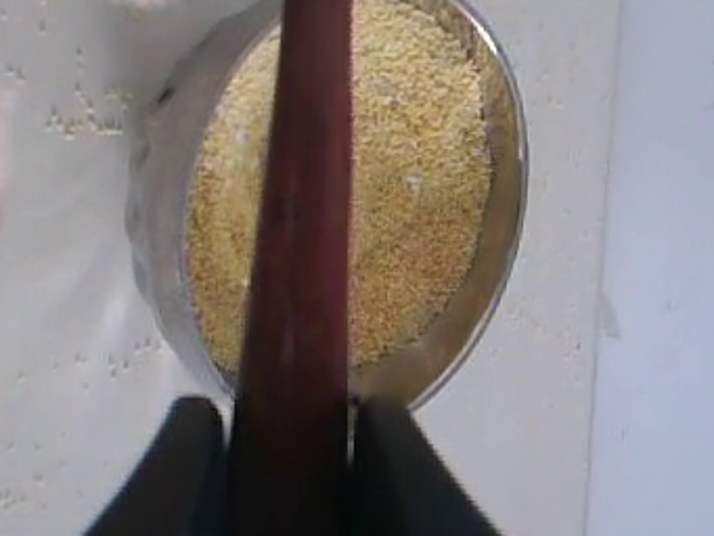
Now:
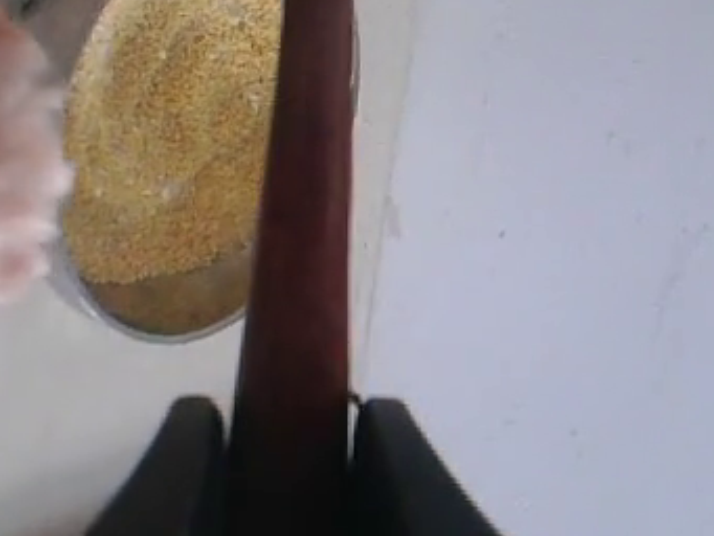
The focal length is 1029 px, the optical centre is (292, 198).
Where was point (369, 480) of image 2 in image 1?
on the gripper
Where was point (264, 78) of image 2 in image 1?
[423, 159]
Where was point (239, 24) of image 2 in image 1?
[391, 103]
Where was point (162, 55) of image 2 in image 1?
hidden
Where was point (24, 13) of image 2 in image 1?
[159, 105]
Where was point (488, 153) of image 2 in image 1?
[713, 240]
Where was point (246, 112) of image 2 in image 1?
[406, 195]
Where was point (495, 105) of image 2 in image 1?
out of view
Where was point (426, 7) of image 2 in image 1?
[627, 88]
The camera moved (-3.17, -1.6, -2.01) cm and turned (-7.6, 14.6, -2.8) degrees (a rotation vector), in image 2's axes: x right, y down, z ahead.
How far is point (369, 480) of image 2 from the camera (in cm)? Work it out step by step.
Match in image 1: it moves with the camera, so can't triangulate
Estimated depth ~ 9.7 cm
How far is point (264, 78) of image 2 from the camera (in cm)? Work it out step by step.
Match in image 1: (423, 159)
Lens distortion: small
Corrected for the turn = (423, 159) rotated by (7.6, -14.6, 2.8) degrees = (164, 20)
Shift in x = 164 - 264 = -100 px
Pixels from centre = 164 - 292 = -128 px
Depth = (focal length * move right - pixels from centre * move ahead) / shift = (1029 * (-3.17) - (-128) * (-2.01)) / (-100) = (-3261.93 - 257.28) / (-100) = -3519.21 / (-100) = 35.2 cm
